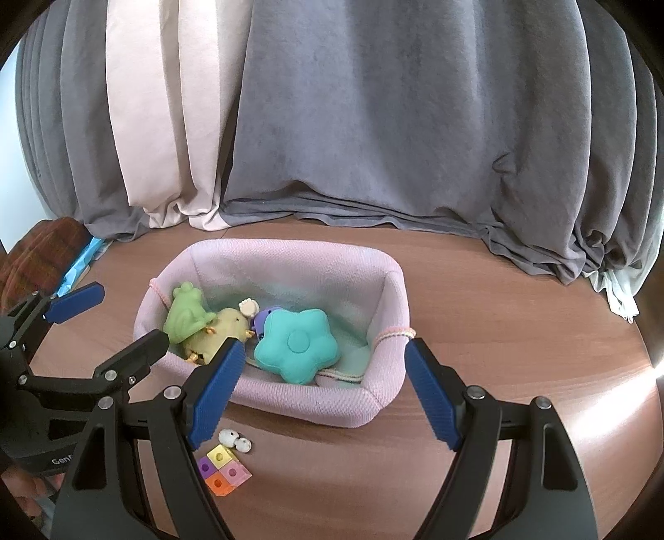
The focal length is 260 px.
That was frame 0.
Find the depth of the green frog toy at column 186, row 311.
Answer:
198 millimetres.
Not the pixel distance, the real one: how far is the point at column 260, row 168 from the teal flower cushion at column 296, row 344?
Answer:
298 millimetres.
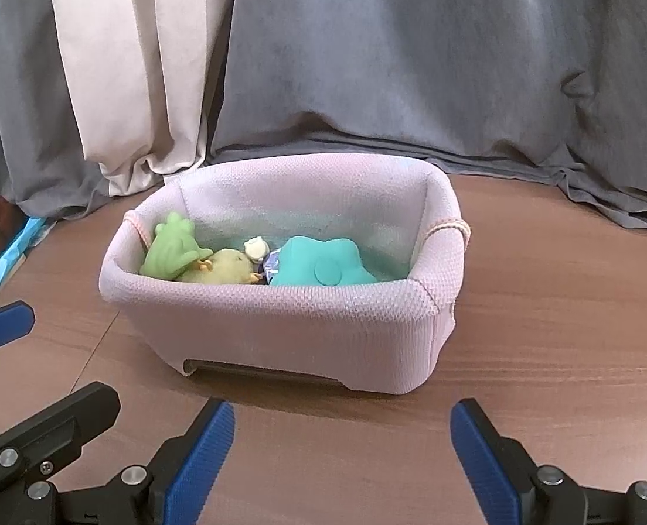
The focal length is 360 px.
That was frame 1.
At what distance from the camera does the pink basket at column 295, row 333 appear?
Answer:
182 millimetres.
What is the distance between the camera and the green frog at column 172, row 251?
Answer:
227 millimetres.
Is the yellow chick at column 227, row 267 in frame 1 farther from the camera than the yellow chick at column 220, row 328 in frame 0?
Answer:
Yes.
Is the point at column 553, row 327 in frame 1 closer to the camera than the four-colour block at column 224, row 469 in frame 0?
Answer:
No.
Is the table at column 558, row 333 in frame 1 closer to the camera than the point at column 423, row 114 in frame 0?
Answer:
Yes.
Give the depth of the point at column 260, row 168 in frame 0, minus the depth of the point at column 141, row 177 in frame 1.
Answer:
-171 millimetres.
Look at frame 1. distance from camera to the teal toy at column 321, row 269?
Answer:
250 millimetres.
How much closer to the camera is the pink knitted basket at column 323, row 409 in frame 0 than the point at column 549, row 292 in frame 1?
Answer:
151 millimetres.
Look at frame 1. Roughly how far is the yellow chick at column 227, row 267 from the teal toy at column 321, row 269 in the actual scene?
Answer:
69 millimetres.
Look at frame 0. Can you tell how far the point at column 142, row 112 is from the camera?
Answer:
284 millimetres.
